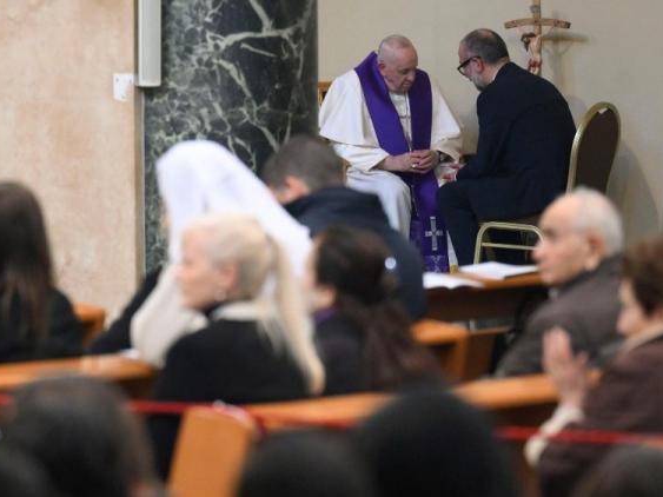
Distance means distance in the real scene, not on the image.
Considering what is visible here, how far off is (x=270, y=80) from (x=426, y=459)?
317 inches

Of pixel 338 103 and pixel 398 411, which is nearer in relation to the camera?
pixel 398 411

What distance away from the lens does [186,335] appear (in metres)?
6.26

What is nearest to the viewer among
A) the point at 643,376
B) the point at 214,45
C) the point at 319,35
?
the point at 643,376

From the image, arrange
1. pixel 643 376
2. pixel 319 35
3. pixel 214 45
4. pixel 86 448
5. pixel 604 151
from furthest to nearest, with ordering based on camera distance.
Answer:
pixel 319 35, pixel 604 151, pixel 214 45, pixel 643 376, pixel 86 448

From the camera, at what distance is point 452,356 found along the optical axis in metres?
8.40

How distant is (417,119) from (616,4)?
1436 millimetres

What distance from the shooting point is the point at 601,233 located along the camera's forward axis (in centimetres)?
747

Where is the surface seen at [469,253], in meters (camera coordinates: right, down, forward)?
(0.81, 0.03, 15.08)

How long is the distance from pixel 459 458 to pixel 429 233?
1212 cm

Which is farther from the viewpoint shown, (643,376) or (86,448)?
(643,376)

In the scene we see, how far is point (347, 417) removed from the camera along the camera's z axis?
5.72 meters

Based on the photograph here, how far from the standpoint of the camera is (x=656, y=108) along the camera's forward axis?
50.8 feet

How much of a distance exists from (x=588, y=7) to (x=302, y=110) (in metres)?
4.37

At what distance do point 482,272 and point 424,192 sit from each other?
5160 mm

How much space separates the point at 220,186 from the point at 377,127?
24.8 ft

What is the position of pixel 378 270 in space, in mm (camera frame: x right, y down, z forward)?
(123, 57, 6714)

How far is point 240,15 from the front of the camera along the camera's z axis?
11.5 meters

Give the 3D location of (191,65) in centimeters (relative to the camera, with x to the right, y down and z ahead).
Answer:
(-63, -83, 1163)

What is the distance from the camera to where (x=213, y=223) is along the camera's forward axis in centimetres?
663

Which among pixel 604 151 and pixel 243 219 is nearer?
pixel 243 219

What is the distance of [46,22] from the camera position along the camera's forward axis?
41.9ft

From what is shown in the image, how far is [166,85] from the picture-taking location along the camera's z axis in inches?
466
